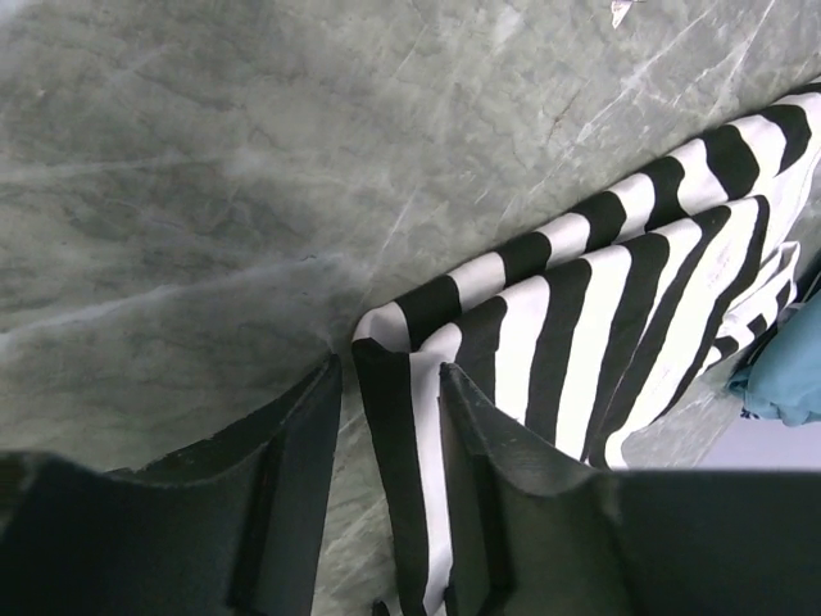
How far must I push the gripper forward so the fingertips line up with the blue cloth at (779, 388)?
15.1 centimetres
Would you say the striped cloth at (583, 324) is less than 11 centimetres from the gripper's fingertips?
yep
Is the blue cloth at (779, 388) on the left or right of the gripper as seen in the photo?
right
